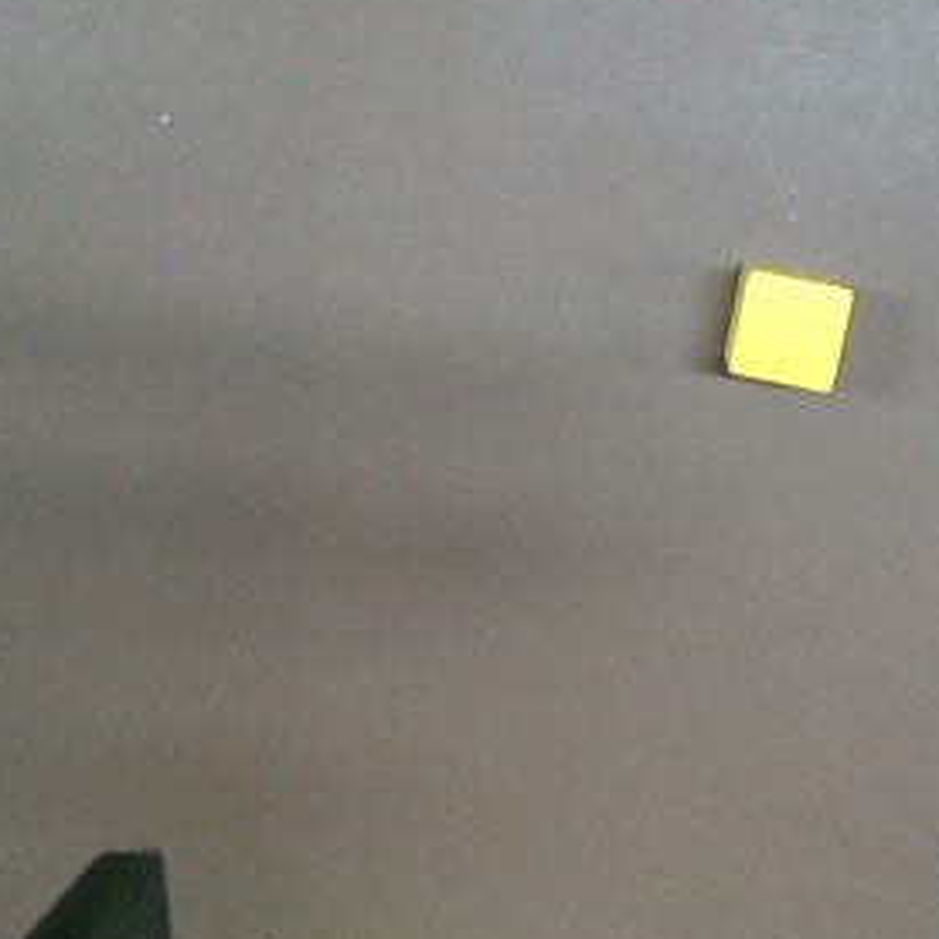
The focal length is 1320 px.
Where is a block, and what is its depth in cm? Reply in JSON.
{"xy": [791, 335], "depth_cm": 61.8}
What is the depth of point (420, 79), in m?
0.649
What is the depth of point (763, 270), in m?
0.659
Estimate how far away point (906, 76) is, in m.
0.641
